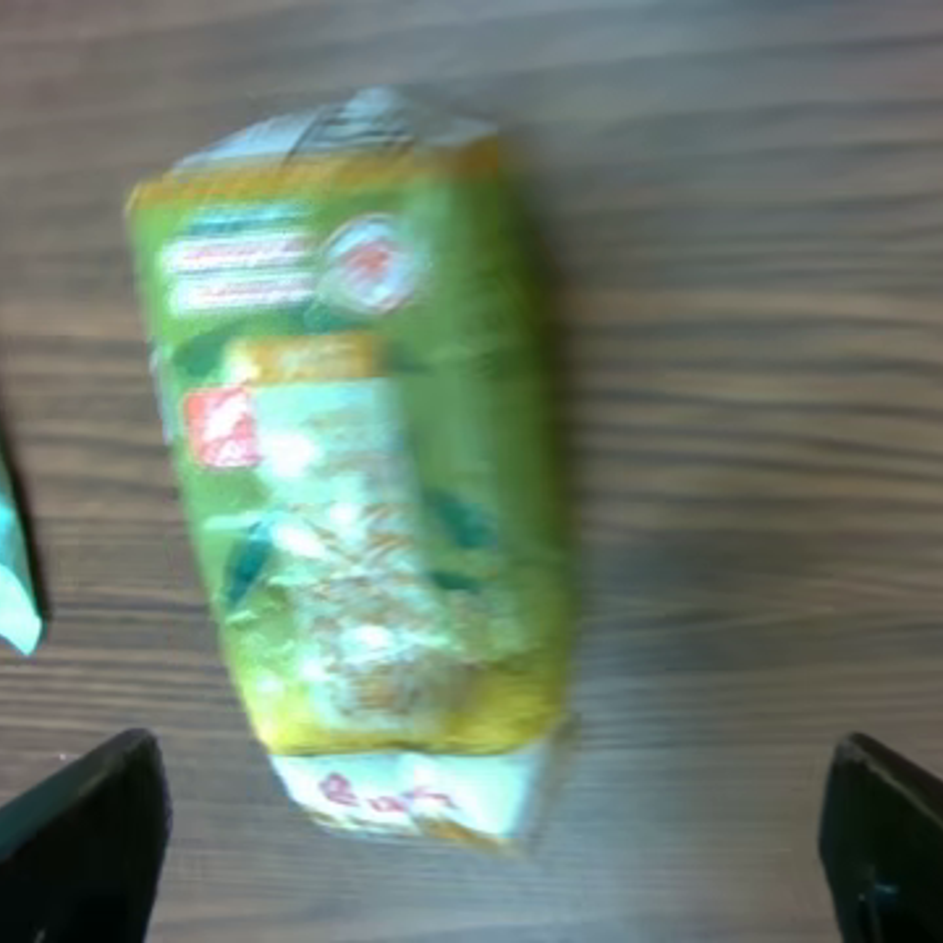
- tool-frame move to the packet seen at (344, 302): Left 2.3 cm / up 4.0 cm / forward 5.9 cm.
